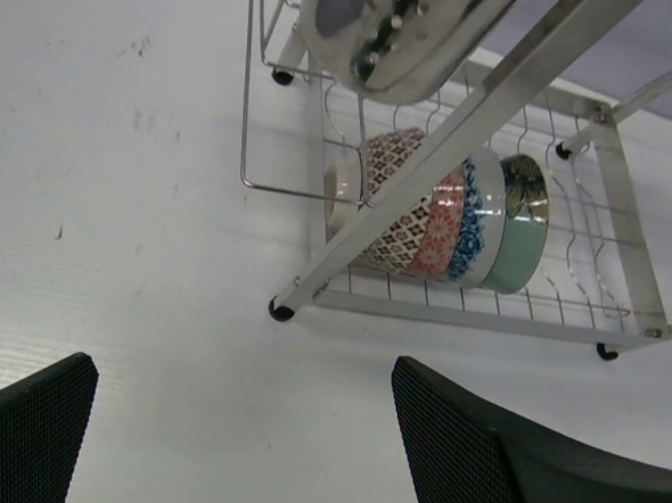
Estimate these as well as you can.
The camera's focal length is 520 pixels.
what's the side-to-side gap from the fingers to the green bowl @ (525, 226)
(in mm) A rough figure will do. Right: 201 mm.
Project the fingertip-to-green bowl vector onto the approach axis: how long is it? (in mm) A rough figure will do. Approximately 213 mm.
